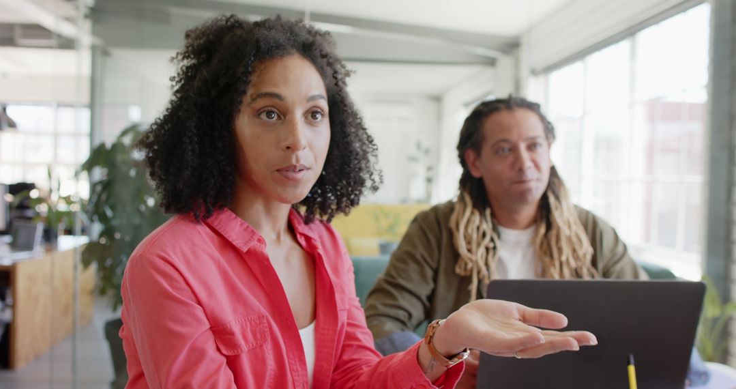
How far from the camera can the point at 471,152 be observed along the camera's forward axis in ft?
6.19

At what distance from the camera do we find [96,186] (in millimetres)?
3380

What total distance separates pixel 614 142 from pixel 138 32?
3.11 meters

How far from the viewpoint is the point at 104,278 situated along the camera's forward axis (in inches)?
126

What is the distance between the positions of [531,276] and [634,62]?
249 centimetres

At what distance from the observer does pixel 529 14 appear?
378 cm

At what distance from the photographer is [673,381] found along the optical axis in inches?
42.1

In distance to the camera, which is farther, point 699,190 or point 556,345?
point 699,190

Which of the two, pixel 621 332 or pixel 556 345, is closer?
pixel 556 345

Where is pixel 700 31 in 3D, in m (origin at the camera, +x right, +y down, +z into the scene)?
(1.70, -0.83, 3.05)

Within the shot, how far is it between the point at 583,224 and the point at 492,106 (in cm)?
46

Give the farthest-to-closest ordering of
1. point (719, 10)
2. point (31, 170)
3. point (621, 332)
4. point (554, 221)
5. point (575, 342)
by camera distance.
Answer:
point (31, 170) → point (719, 10) → point (554, 221) → point (621, 332) → point (575, 342)

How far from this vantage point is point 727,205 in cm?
288

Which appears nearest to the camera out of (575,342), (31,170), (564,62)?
(575,342)

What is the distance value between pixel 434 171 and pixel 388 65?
70 cm

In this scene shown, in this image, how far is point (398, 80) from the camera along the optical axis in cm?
360

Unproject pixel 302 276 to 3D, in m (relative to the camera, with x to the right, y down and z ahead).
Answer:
(-0.13, 0.16, 1.16)

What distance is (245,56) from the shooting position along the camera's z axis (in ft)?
3.43

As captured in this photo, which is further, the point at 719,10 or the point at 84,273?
the point at 84,273

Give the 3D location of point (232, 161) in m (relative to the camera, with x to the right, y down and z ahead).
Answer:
(-0.25, -0.06, 1.10)

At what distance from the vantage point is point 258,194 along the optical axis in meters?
1.10

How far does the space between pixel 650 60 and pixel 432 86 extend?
130 cm

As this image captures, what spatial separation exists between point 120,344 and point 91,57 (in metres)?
1.66
